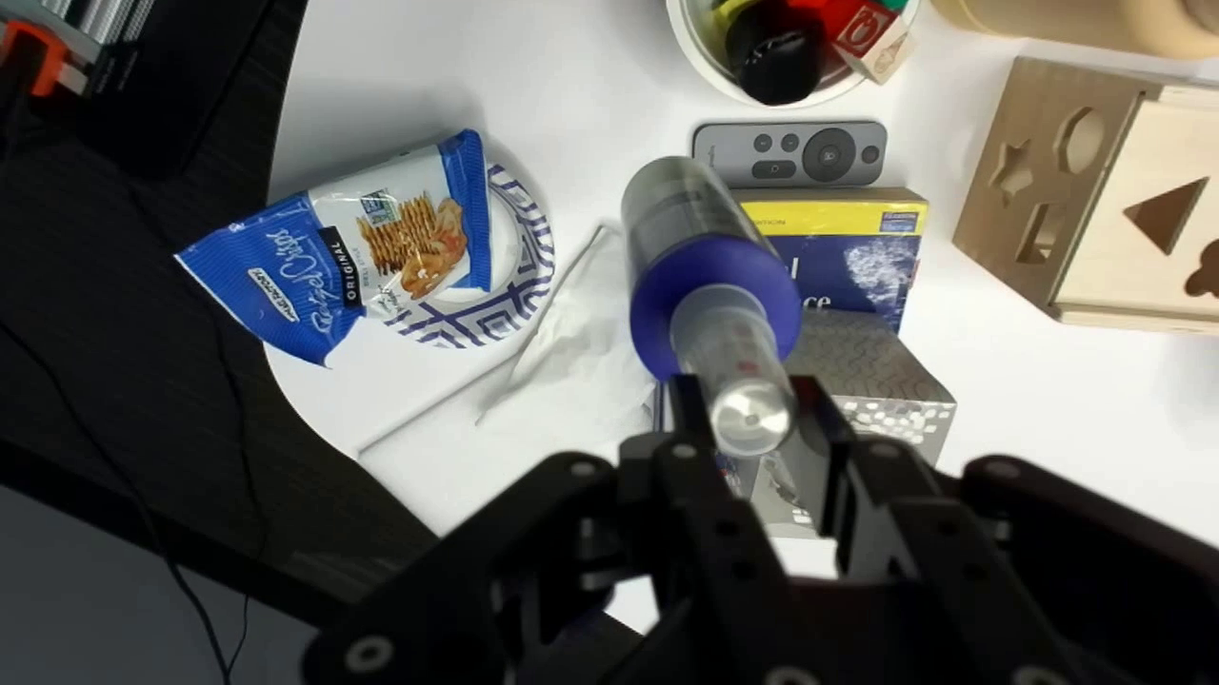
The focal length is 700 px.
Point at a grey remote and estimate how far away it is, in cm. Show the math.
Pixel: (764, 155)
Edge pixels: (789, 123), (790, 187)
Apparent span = sqrt((790 - 789)**2 + (187 - 123)**2) = 64 px
Physical span ~ 4.4 cm
Distance from the camera = focal length * physical span / apparent span = 700 * 4.4 / 64 = 48.1 cm
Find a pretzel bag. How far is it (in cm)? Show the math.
Pixel: (349, 253)
Edge pixels: (232, 313), (487, 200)
Apparent span = sqrt((487 - 232)**2 + (313 - 200)**2) = 279 px
Physical span ~ 17.9 cm
Distance from the camera = focal length * physical span / apparent span = 700 * 17.9 / 279 = 44.9 cm
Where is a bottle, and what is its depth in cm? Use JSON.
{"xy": [1110, 31], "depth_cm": 31.6}
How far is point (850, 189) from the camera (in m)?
0.508
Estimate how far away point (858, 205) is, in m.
0.482
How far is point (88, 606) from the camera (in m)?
1.462
